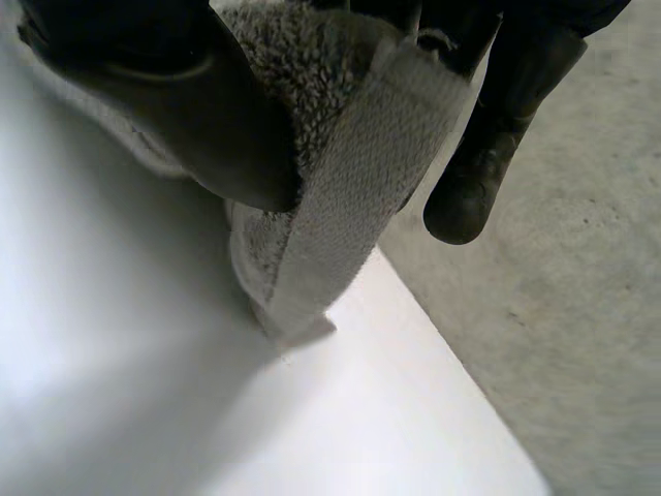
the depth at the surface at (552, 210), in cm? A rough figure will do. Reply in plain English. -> The depth of the surface at (552, 210) is 56 cm.
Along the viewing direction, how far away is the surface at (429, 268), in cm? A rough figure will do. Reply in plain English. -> In this image, the depth of the surface at (429, 268) is roughly 65 cm.
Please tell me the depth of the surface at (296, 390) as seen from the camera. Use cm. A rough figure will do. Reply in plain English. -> From where the picture was taken, the surface at (296, 390) is about 35 cm away.
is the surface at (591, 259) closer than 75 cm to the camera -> yep
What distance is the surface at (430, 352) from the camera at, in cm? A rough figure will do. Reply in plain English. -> Looking through the camera, the surface at (430, 352) is about 58 cm away.
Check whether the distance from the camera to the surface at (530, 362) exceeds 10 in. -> yep
